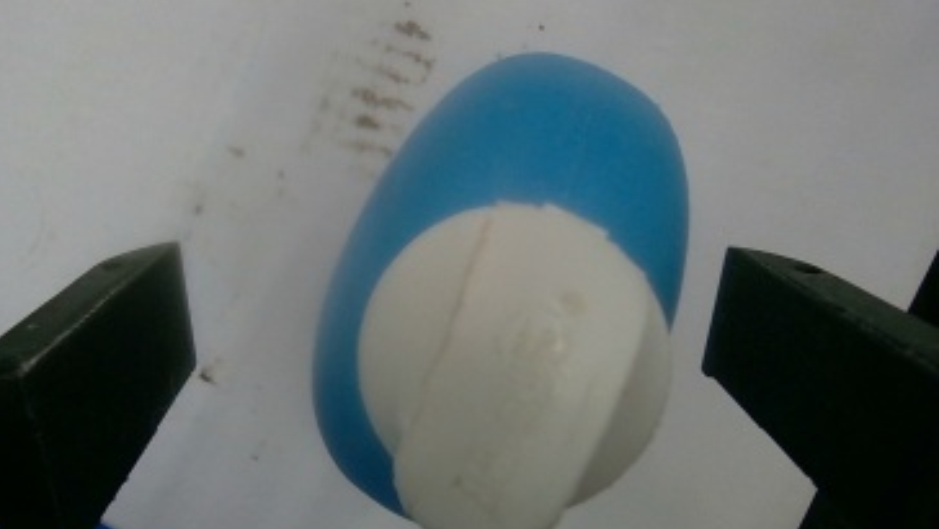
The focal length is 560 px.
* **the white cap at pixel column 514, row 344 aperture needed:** 3.2 cm.
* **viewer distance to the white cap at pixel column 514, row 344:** 5.2 cm.
